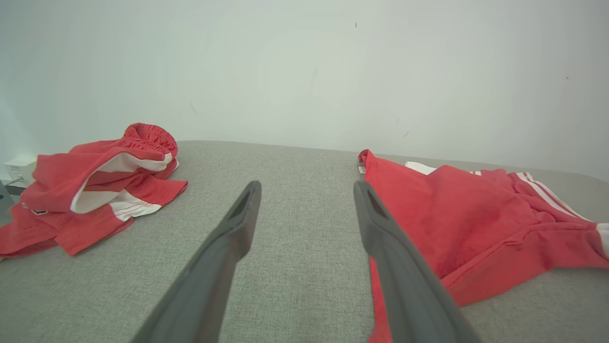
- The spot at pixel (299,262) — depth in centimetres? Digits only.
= 22.1
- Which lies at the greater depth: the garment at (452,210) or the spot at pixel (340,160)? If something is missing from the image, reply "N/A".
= spot at pixel (340,160)
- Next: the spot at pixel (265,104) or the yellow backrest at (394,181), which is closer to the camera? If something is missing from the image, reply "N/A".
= N/A
